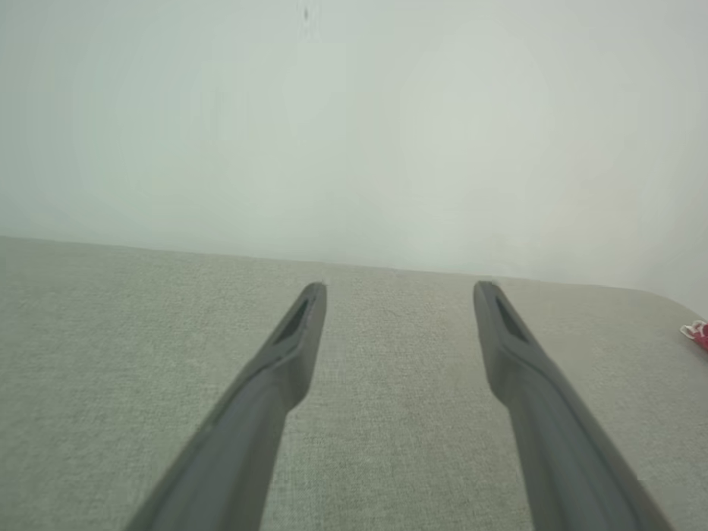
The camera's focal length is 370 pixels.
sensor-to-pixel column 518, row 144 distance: 21.3 inches.
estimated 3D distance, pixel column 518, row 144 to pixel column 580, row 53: 5.8 inches.
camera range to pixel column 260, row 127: 18.8 inches.
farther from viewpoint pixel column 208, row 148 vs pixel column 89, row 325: Pixel column 208, row 148.
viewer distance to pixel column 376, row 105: 19.1 inches.
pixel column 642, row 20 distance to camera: 19.1 inches.
